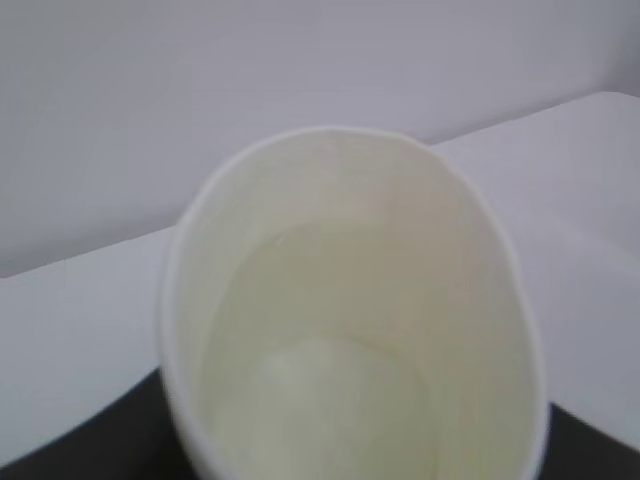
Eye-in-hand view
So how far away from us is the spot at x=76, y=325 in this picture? Close to 12 inches.
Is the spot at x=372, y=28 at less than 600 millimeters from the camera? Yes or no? yes
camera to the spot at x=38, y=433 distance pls Roughly 9 inches.
